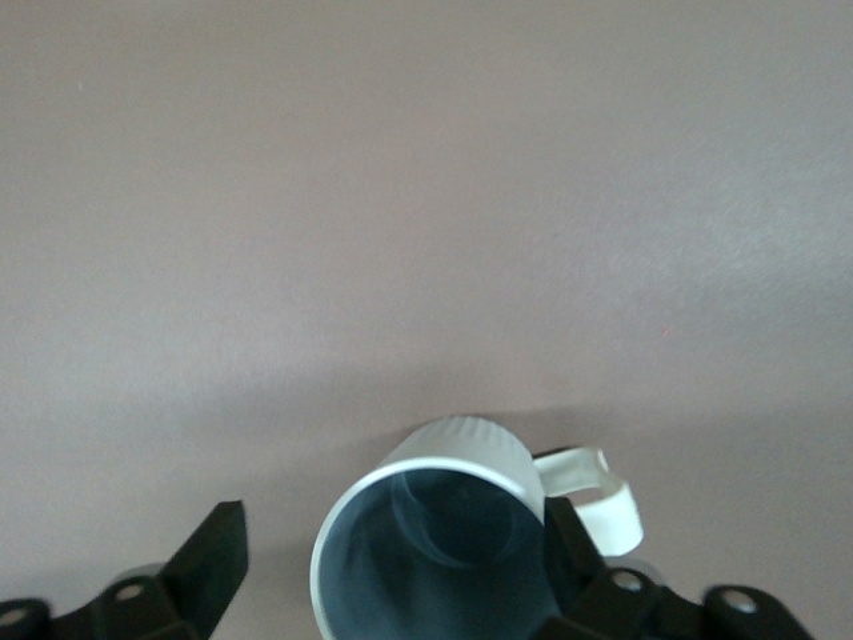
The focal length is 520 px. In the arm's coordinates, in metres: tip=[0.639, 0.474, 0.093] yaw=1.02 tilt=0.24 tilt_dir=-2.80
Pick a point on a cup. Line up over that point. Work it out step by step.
Cup: pixel (439, 534)
Going straight down, the gripper lands at: (440, 448)
Gap right in the picture ~ 0.002 m
Gap up in the picture ~ -0.034 m
Picture right, in the arm's axes = (cos(yaw), sin(yaw)) = (cos(1.02), sin(1.02)) = (0.523, 0.852)
Picture up, in the arm's axes = (-sin(yaw), cos(yaw)) = (-0.852, 0.523)
Move = gap right * picture right + gap up * picture up = 0.002 * (0.523, 0.852) + (-0.034) * (-0.852, 0.523) = (0.030, -0.016) m
New position = tip + move = (0.639, 0.474) + (0.030, -0.016) = (0.669, 0.458) m
Distance to move = sqrt(0.030**2 + (-0.016)**2) = 0.034 m
Lined up before moving (within 0.02 m)? 0.034 >= 0.02, so no
